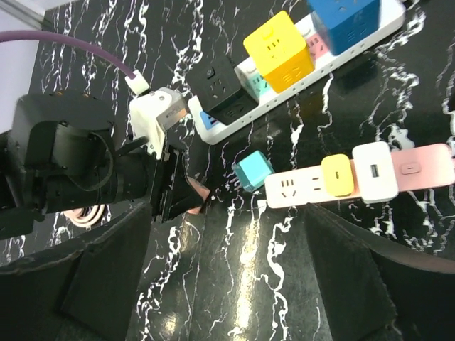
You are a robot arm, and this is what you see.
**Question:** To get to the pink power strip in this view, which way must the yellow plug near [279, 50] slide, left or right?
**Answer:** right

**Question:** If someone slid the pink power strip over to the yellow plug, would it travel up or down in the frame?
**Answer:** up

